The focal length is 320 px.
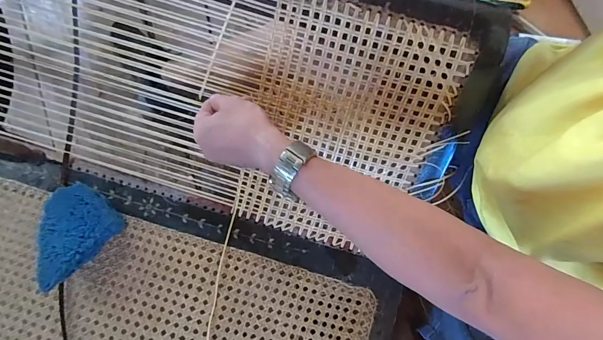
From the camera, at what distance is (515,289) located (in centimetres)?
23.5

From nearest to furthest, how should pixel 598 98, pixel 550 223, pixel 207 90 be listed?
pixel 598 98 < pixel 550 223 < pixel 207 90

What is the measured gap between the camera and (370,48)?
0.383m

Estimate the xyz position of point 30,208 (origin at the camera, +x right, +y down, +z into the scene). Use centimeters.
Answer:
(-37.7, 5.3, 45.1)

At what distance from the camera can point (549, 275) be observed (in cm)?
23.9

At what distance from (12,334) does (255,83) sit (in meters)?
0.453

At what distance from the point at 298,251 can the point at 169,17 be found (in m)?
0.346

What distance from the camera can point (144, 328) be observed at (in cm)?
42.9

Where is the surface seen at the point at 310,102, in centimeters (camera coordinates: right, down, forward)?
(1.1, -8.6, 41.5)

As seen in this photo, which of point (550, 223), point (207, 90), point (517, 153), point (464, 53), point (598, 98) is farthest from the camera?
point (207, 90)

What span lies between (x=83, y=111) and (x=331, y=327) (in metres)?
0.457

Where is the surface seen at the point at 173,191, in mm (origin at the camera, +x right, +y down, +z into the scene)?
(-183, 30, 464)

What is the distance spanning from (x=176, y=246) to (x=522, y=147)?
43.3 centimetres

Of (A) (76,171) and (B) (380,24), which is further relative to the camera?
(A) (76,171)

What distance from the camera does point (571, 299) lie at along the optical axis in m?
0.212

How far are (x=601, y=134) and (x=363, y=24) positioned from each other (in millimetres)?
248

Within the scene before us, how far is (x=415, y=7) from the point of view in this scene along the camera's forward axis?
0.379m

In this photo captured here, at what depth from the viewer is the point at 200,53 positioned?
16.21 inches

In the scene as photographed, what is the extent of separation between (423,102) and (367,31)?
0.358ft

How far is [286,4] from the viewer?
14.83 inches

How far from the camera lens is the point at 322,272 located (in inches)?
17.91

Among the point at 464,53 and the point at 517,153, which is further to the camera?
the point at 464,53

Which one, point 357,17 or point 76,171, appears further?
point 76,171
